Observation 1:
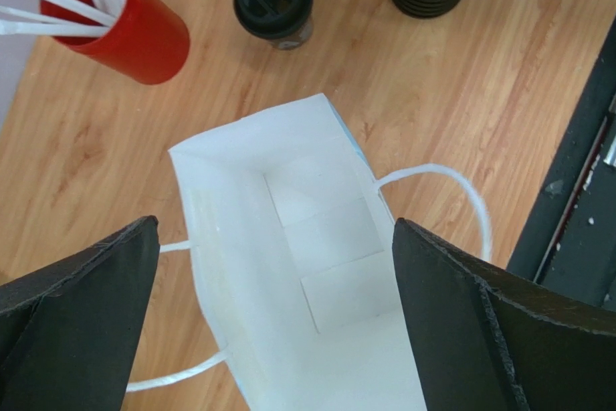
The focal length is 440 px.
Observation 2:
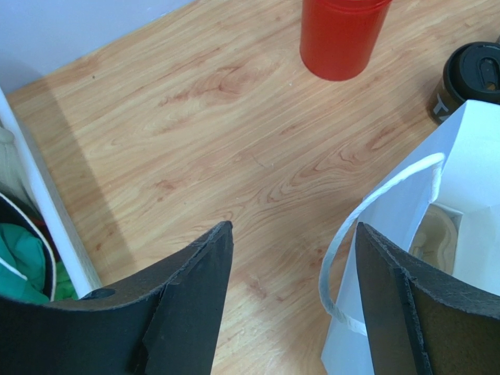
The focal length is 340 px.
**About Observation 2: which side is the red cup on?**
right

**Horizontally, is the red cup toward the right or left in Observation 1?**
left

